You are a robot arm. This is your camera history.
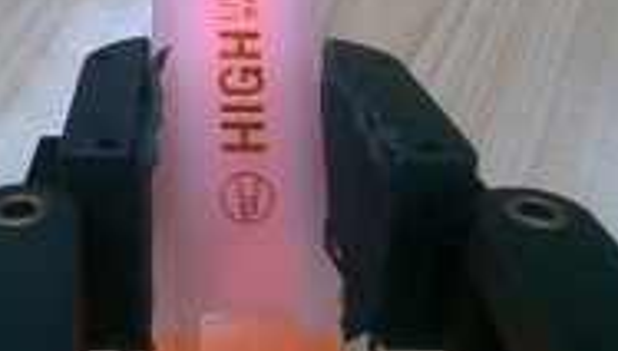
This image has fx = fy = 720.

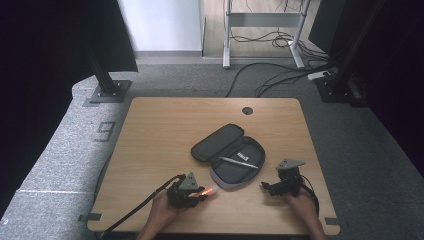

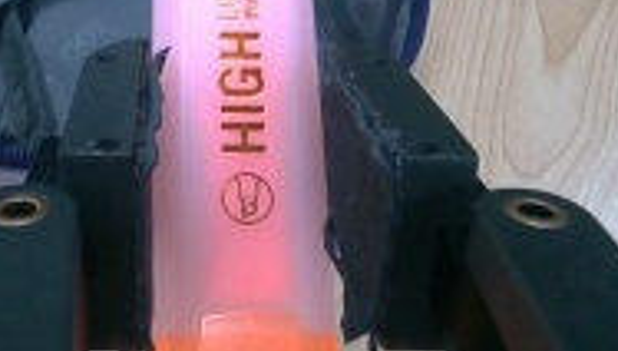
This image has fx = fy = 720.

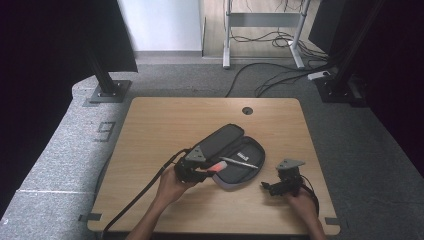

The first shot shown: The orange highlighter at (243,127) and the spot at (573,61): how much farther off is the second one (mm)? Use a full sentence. Along the optical axis, the spot at (573,61) is offset behind the orange highlighter at (243,127) by 68 millimetres.
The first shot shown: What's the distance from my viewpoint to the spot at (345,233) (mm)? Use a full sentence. The camera sees the spot at (345,233) at a depth of 91 millimetres.
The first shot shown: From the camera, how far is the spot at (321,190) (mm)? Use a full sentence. The spot at (321,190) appears at a camera distance of 92 millimetres.
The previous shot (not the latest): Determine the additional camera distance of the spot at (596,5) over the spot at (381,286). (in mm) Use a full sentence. With the spot at (381,286) set to zero depth, the spot at (596,5) sits at 167 millimetres.
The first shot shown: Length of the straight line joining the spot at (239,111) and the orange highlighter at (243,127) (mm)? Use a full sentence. The distance of the spot at (239,111) from the orange highlighter at (243,127) is about 2 millimetres.
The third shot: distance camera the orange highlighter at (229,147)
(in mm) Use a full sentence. The orange highlighter at (229,147) has a depth from the camera of 89 millimetres.
